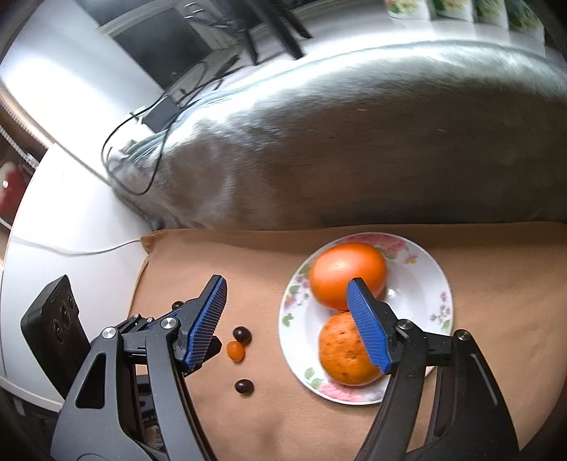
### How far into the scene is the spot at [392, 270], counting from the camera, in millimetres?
205

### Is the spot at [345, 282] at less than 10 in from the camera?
Yes.

